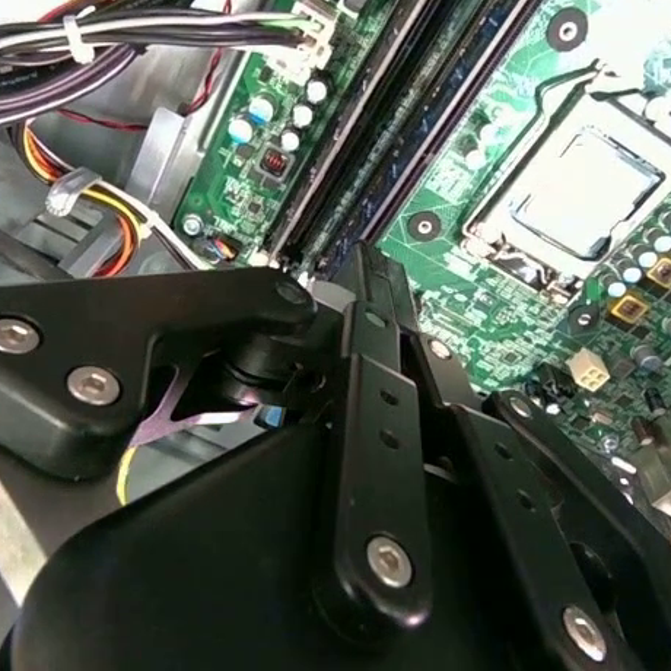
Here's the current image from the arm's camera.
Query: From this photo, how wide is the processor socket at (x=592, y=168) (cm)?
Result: 6.5 cm.
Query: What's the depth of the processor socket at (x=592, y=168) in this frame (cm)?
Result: 18.8 cm.
